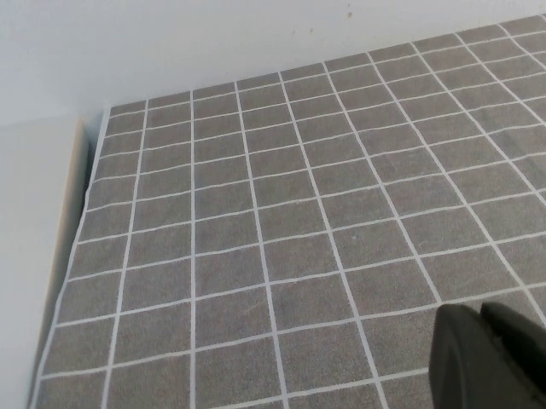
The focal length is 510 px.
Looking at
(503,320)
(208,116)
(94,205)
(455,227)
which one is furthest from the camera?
(208,116)

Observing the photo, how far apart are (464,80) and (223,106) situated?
25.6cm

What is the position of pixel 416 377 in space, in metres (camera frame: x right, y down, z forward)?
(0.081, 0.092, 0.288)

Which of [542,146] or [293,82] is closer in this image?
[542,146]

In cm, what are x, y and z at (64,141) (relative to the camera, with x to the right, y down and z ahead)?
(-22.2, -7.6, 56.2)

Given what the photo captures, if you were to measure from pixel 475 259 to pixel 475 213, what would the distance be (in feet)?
0.158

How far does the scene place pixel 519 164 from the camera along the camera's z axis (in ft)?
1.375

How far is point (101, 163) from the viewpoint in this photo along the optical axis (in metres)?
0.516

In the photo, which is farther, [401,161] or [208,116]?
[208,116]

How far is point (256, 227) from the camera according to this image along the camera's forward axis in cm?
40.5

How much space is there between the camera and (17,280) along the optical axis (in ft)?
1.299

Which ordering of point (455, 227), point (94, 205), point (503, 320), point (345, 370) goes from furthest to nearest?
point (94, 205)
point (455, 227)
point (345, 370)
point (503, 320)

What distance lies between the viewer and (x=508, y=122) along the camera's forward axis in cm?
46.7

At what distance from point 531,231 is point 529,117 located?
0.157 m

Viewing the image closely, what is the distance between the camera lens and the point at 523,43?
58.4cm

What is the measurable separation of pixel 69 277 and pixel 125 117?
251 mm

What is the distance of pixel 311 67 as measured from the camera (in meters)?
0.617

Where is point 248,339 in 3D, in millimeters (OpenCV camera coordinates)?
(-13, 80, 323)

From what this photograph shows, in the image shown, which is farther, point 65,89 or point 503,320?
point 65,89

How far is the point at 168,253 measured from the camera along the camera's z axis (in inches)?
15.58

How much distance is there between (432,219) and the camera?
15.08 inches

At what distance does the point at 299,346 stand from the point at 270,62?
0.398 metres

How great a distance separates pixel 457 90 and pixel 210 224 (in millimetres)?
294
